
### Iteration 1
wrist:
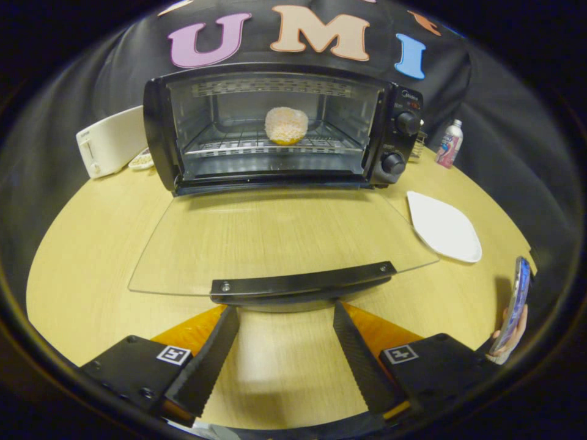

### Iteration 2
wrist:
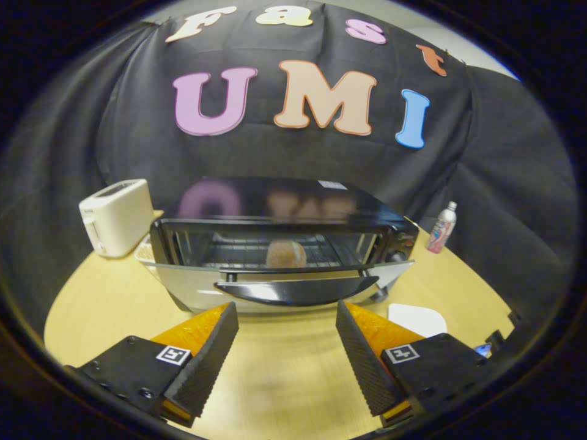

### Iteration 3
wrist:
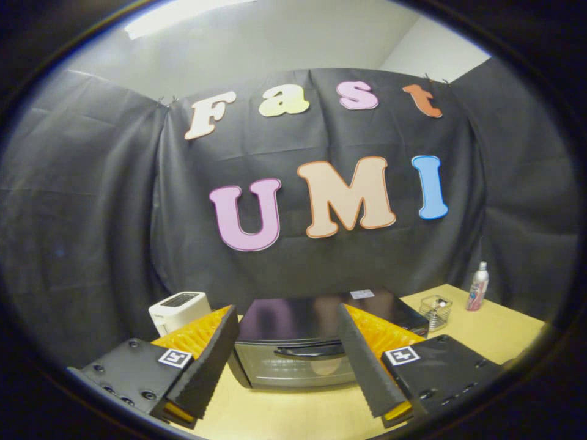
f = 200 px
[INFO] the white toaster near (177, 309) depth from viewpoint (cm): 42.7
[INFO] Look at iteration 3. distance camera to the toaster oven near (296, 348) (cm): 23.7
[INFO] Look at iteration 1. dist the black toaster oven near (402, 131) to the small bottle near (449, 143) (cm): 45.7
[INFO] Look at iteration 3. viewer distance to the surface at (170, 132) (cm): 80.4
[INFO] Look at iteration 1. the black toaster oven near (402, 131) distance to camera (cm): 21.2
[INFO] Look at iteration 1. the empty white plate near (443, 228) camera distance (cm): 24.7
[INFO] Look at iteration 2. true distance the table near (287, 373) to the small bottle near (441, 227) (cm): 64.6
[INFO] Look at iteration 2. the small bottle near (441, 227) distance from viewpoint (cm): 53.7
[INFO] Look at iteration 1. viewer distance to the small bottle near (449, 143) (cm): 45.1
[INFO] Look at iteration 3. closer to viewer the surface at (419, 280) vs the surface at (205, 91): surface at (419, 280)
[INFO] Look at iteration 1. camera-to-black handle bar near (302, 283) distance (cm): 13.2
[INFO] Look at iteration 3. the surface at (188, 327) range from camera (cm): 9.4
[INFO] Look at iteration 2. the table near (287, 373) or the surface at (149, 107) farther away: surface at (149, 107)
